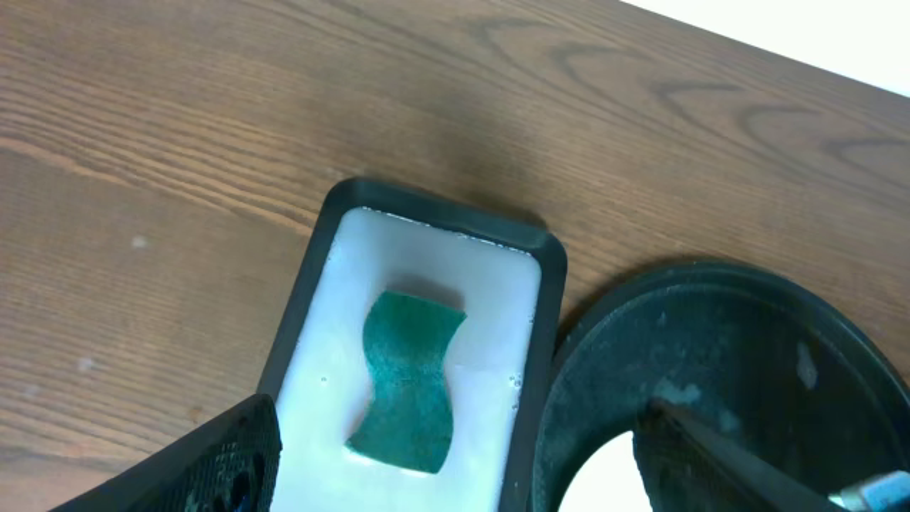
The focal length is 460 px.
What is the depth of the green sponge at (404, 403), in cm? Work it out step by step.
Actual span ≈ 11.2 cm
Endpoints: (396, 463), (419, 299)
Span in the image = √((419 - 396)² + (463 - 299)²) = 166 px
Distance = focal length · actual span / span in the image = 460 · 11.2 / 166 = 31.0 cm
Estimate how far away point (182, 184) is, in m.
0.36
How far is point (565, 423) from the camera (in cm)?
35.1
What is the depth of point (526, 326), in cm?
36.7
